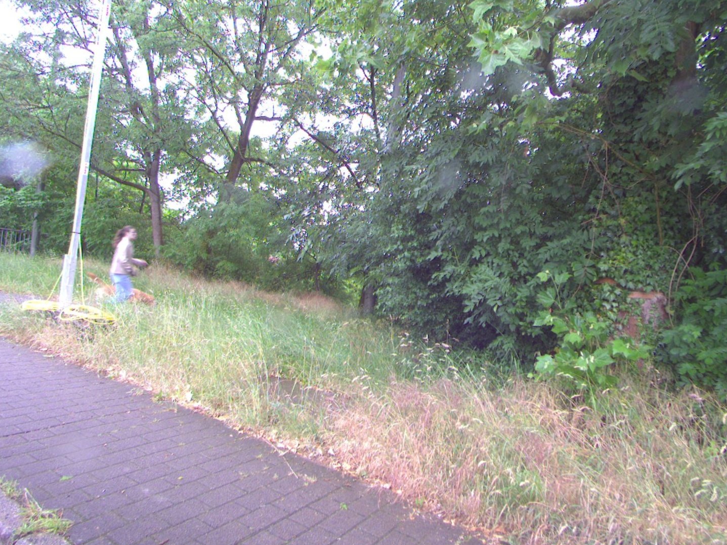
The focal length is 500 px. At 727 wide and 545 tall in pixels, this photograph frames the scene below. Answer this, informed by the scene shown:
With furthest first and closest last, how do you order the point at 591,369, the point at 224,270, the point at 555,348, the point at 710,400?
the point at 224,270 → the point at 555,348 → the point at 710,400 → the point at 591,369

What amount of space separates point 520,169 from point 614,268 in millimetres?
1139

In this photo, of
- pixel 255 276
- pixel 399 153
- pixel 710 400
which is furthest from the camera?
pixel 255 276

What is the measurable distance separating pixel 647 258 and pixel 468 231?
152cm

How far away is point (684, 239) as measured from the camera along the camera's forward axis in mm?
4030

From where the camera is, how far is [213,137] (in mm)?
15189

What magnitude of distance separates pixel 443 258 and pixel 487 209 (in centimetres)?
70

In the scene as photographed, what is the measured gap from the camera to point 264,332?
263 inches

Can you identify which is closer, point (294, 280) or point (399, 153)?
point (399, 153)

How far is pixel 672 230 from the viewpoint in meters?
3.99

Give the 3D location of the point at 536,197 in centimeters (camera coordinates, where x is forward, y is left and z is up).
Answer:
(428, -151, 63)

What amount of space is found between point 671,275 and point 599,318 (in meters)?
0.66

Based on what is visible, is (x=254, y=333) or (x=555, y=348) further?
(x=254, y=333)

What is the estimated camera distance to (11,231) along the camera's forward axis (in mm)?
20654

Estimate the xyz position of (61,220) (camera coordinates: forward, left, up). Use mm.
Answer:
(17606, 10231, 1691)

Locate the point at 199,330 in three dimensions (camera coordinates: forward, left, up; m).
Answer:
(6.75, 2.17, -0.74)

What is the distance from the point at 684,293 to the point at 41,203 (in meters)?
18.9

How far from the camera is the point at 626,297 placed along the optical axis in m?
4.02

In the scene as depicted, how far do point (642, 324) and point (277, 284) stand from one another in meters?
14.5

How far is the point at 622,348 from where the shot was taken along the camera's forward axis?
10.9 feet

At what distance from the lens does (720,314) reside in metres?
3.54

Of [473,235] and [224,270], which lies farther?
[224,270]

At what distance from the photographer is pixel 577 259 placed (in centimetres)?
417
